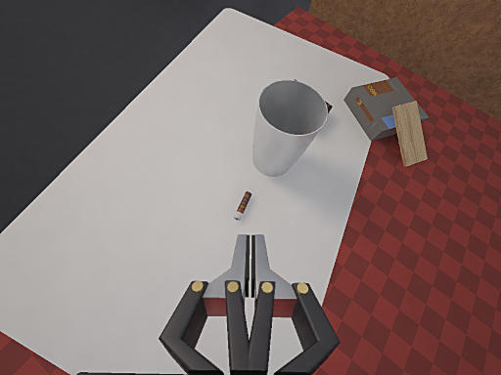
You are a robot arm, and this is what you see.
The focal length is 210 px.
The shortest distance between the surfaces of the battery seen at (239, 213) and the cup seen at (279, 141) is 4.0 centimeters.
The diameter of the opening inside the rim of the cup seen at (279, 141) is 7.8 centimeters.
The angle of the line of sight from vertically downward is 23°.
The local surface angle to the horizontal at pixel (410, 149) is 25°.
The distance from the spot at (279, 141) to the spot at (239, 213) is 12.0 centimeters.
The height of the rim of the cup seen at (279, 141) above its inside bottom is 11.6 centimeters.
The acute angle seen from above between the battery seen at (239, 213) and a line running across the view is 66°.
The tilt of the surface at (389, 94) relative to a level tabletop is 0°.
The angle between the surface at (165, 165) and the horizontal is 0°.
